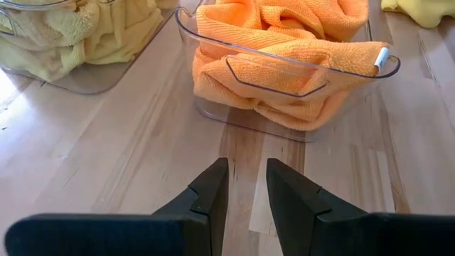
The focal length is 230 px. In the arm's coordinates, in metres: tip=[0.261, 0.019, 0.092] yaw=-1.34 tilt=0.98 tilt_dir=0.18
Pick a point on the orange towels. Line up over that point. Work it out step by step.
Orange towels: at (284, 50)
Where the gripper would land: (231, 225)
Gap right in the image ≈ 0.025 m
Gap up in the image ≈ 0.080 m
Image right, in the arm's axes = (cos(yaw), sin(yaw)) = (cos(-1.34), sin(-1.34)) = (0.229, -0.973)
Image up, in the arm's axes = (-sin(yaw), cos(yaw)) = (0.973, 0.229)
Move = gap right · image right + gap up · image up = 0.025 · (0.229, -0.973) + 0.080 · (0.973, 0.229) = (0.084, -0.006) m
Goal = tip + move = (0.261, 0.019) + (0.084, -0.006) = (0.345, 0.013) m
Distance to move = √(0.084² + (-0.006)²) = 0.084 m
Lined up before moving (within 0.02 m)? 0.084 ≥ 0.02, so no
